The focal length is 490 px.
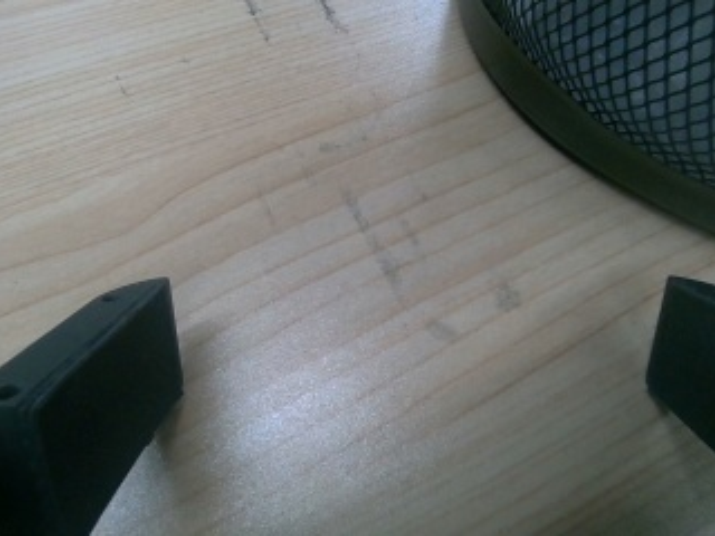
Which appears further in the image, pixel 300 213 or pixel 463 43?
pixel 463 43

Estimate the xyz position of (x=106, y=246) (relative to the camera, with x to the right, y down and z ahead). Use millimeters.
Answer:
(-59, -5, 114)

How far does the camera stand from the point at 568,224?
0.12 m

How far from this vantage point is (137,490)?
8.4cm

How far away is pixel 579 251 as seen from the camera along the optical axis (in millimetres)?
114

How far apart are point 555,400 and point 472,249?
3.8cm

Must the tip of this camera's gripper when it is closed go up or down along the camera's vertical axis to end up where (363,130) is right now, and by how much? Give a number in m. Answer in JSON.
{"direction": "up", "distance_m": 0.044}

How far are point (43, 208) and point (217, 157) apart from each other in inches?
1.71

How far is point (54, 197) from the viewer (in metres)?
0.12

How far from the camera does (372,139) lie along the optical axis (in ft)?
0.42

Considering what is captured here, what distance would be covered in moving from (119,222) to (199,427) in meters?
0.05

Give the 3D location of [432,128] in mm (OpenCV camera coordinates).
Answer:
(20, -37, 129)

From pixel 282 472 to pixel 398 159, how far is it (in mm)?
78

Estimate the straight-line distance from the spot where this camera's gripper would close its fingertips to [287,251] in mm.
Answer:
29

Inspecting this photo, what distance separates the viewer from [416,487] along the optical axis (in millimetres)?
93

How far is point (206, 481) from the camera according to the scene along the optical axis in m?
0.09

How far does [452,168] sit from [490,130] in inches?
0.65

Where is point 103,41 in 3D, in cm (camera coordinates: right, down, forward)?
(-7.4, -6.6, 14.1)

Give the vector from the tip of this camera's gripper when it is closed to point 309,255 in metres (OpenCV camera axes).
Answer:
(-0.022, -0.010, 0.000)

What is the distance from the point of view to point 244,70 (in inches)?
5.40

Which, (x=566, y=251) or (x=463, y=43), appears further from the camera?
(x=463, y=43)

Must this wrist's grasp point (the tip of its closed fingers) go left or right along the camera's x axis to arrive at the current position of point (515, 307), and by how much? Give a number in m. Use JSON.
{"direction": "right", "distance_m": 0.025}

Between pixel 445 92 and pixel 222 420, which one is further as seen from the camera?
pixel 445 92

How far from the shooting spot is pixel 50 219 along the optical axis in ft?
0.38
